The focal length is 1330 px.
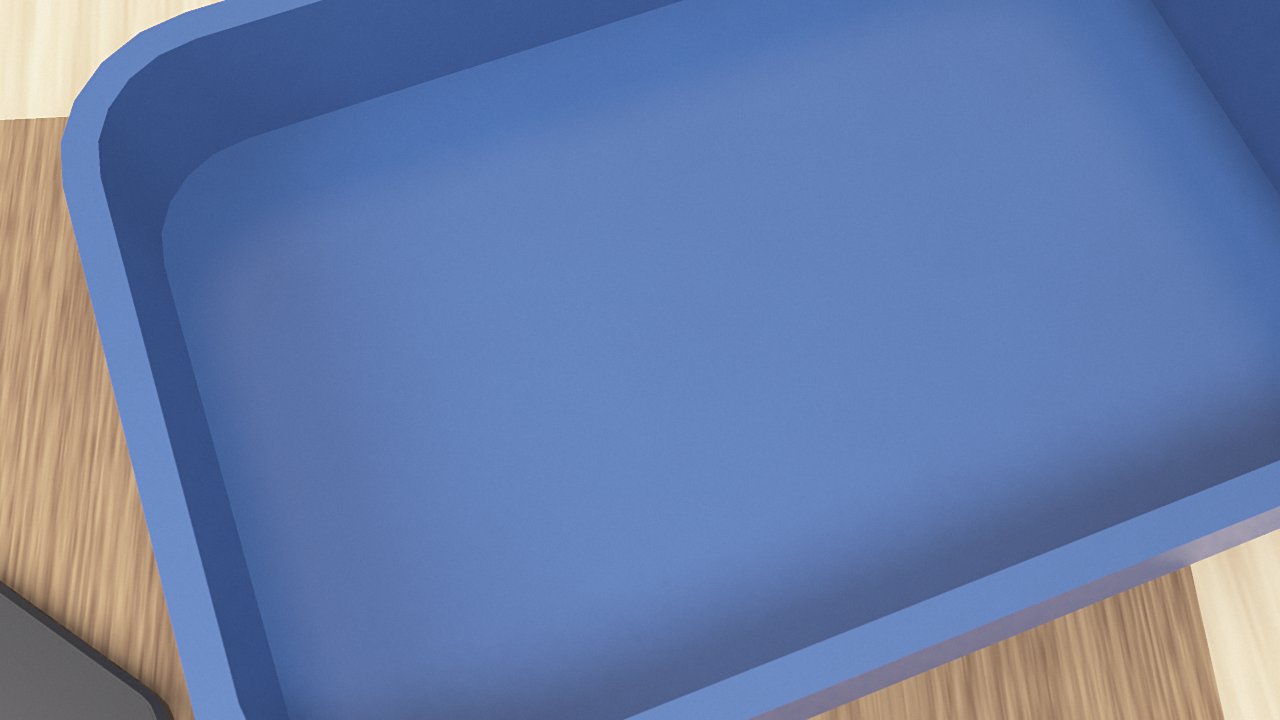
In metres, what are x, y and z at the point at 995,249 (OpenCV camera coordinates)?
(0.081, -0.025, 0.306)

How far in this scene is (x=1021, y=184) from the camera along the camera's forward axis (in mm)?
312

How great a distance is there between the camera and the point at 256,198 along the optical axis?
311mm

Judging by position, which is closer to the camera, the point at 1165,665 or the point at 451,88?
the point at 1165,665

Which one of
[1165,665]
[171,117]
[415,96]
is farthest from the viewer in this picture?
[415,96]

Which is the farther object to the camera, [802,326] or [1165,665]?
[802,326]

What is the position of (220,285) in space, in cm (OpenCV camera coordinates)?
(-9.5, -1.7, 30.2)

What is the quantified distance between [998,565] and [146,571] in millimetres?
178

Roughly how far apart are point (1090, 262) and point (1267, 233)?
0.042 meters

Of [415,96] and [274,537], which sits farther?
[415,96]

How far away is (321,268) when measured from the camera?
0.997 ft

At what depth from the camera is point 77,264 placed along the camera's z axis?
0.308 meters

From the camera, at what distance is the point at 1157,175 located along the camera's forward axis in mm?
313

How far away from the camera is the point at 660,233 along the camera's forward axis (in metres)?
0.307

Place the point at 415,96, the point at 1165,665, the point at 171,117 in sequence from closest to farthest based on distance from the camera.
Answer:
the point at 1165,665 → the point at 171,117 → the point at 415,96

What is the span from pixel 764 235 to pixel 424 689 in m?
0.125

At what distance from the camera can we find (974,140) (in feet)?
1.040

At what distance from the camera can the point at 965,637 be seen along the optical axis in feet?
0.789

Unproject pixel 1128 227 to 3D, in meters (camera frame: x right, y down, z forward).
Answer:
(0.113, -0.031, 0.308)

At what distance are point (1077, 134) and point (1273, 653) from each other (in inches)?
4.91

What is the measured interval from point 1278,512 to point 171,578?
0.204 m

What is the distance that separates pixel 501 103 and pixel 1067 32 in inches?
5.53

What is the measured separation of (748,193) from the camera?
31.1 centimetres
